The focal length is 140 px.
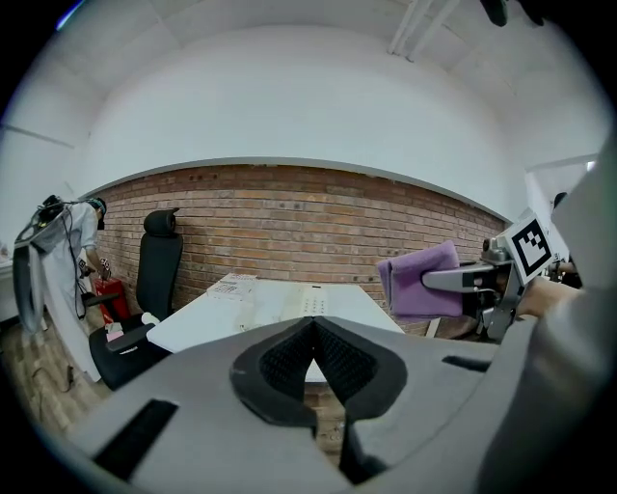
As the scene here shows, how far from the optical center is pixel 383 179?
84.2 centimetres

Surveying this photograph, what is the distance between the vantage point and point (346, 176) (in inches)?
32.57

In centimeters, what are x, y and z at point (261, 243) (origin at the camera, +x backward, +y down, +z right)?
(-83.4, -1.5, -28.6)

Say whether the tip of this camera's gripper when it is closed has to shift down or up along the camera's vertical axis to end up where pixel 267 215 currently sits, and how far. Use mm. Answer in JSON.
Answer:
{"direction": "up", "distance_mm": 232}

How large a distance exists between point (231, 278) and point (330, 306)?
1.745 ft

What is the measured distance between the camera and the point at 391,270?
0.207 metres

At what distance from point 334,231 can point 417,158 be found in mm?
702

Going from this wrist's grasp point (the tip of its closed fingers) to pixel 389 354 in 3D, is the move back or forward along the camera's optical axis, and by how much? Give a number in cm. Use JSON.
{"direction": "back", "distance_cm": 5.7}

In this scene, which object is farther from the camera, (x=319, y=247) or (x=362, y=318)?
(x=319, y=247)

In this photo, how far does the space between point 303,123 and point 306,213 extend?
50.2cm

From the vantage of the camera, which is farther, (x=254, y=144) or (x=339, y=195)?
(x=339, y=195)

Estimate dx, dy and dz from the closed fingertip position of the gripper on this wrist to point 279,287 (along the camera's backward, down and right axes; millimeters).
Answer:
(-660, 171, -178)

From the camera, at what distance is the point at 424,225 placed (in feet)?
2.914

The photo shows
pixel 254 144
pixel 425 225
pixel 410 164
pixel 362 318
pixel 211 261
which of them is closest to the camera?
pixel 362 318

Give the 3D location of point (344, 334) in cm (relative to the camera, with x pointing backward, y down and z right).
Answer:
(-7.9, 5.3, 2.1)

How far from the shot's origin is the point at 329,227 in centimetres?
85.0

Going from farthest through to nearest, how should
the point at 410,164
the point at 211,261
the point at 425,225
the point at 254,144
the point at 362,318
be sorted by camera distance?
the point at 425,225, the point at 211,261, the point at 410,164, the point at 254,144, the point at 362,318

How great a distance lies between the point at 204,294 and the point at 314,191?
788 millimetres

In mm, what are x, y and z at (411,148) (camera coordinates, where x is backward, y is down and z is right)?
(-681, -597, 613)

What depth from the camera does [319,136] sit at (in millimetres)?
657

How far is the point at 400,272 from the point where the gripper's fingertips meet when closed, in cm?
15.5

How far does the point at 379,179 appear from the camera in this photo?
2.757 feet

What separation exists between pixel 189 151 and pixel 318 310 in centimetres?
108.2

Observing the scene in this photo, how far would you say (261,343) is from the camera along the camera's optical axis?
68 mm

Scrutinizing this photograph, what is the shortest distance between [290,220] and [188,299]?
3.057 ft

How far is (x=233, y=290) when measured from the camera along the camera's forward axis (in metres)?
0.578

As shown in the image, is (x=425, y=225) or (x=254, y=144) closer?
(x=254, y=144)
